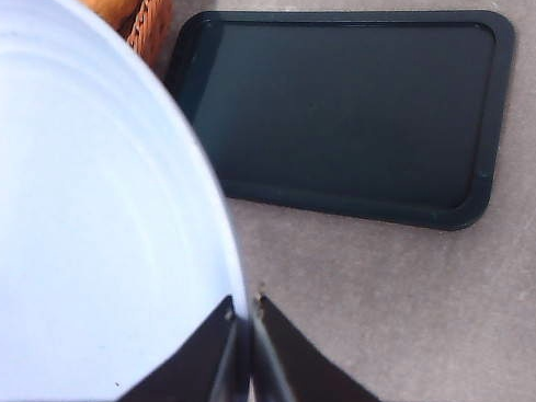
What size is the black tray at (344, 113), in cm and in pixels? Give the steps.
Real size ≈ 26.5 cm
Edge pixels: (167, 76), (500, 125)
Apparent size = √((500 − 167)² + (125 − 76)²) = 337 px
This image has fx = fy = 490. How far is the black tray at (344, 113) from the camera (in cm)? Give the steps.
Distance from the camera = focal length × real size ÷ apparent size = 490 × 26.5 ÷ 337 = 38.5 cm
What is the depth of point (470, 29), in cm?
35.5
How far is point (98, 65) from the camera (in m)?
0.142
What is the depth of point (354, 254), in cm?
33.9
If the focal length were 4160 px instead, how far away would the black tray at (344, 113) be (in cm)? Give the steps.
Distance from the camera = focal length × real size ÷ apparent size = 4160 × 26.5 ÷ 337 = 327.1 cm
